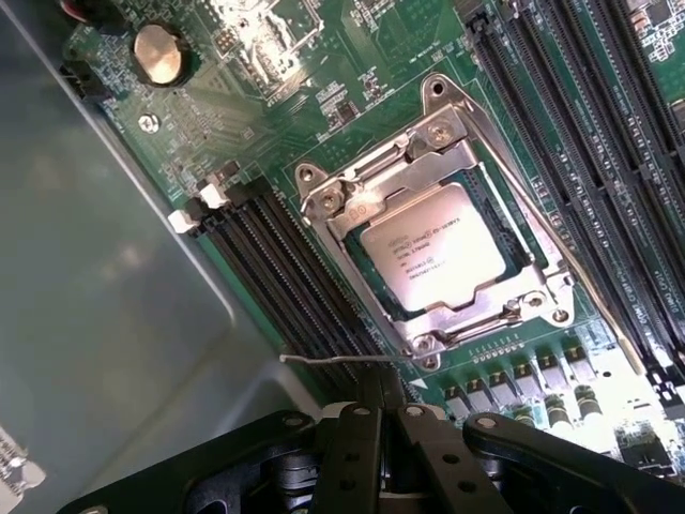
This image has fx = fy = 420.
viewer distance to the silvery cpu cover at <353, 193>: 6.1 in
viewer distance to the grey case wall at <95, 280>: 5.7 in
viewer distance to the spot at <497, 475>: 3.8 in
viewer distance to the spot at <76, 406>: 4.8 in
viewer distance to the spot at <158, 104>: 6.5 in
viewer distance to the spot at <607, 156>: 5.1 in
